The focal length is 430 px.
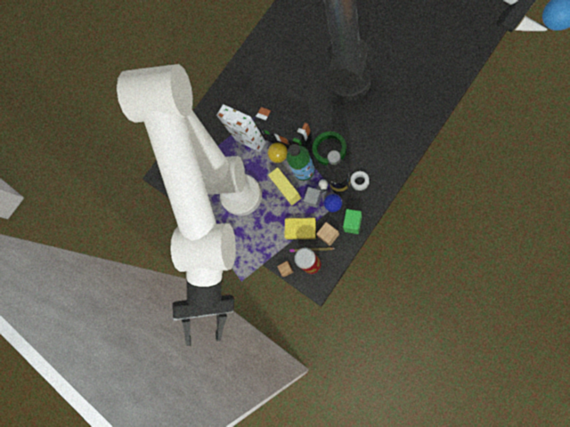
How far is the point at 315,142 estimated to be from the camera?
128.8 cm

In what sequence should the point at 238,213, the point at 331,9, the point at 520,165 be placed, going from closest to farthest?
the point at 331,9
the point at 238,213
the point at 520,165

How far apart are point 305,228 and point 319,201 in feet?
0.308

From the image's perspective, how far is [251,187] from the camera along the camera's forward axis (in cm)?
128.0

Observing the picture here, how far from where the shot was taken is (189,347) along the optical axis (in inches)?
47.50

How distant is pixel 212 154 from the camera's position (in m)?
0.986

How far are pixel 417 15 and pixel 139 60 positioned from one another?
6.210 feet

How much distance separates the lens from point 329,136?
50.96 inches

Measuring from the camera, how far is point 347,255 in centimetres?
121.0

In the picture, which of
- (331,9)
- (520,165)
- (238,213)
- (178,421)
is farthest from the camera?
(520,165)

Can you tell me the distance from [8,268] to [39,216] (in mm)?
1817

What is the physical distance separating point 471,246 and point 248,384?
1.291 metres

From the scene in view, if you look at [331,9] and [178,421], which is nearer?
[178,421]

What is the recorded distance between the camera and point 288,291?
212.5cm

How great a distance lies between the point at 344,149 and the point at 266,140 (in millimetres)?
250

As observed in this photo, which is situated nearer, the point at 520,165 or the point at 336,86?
the point at 336,86

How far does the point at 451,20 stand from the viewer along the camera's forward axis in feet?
4.344

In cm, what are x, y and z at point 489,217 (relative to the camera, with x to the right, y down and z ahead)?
(96.4, 1.9, 202.1)

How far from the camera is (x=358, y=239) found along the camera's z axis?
121.5 centimetres

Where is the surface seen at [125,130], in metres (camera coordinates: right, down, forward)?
(-0.954, -0.497, 2.556)

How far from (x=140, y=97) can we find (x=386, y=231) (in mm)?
1566

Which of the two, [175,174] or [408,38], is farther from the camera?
[408,38]

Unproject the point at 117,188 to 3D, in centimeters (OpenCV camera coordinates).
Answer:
(-96.8, -14.6, 246.8)
